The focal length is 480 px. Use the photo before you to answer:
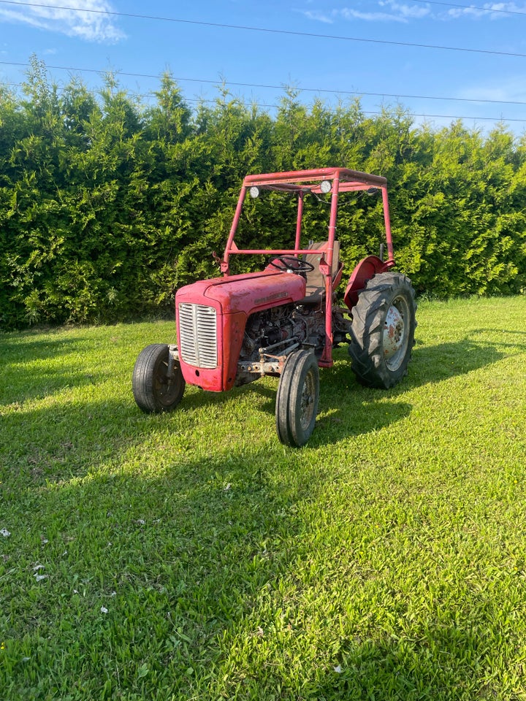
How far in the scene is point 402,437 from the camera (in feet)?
11.6

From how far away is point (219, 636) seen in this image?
1.82 m

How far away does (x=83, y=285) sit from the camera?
7.92m

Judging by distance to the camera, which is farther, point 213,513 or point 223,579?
point 213,513

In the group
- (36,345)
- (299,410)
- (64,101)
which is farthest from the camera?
(64,101)

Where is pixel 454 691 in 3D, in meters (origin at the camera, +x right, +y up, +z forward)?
(0.65, -1.15, 1.61)

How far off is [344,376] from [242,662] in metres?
3.57

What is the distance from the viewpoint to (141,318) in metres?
8.65

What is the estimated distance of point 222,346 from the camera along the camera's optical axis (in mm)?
3398

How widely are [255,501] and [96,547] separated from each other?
2.85 feet

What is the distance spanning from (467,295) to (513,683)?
1009 centimetres

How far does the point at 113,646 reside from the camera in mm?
1788

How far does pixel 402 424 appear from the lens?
3.75 metres

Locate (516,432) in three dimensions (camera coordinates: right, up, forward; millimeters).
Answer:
(1917, -621, 3607)

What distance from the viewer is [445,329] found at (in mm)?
7387

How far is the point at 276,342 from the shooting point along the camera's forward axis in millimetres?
4094

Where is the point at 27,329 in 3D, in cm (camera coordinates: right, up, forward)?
(-391, 35, 793)

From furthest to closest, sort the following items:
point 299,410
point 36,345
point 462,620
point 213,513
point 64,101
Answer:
point 64,101
point 36,345
point 299,410
point 213,513
point 462,620

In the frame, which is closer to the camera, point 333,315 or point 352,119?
point 333,315

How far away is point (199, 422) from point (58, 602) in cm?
191

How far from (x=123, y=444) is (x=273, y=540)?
1.52 meters

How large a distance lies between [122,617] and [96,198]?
7359 millimetres

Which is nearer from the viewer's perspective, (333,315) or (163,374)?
(163,374)
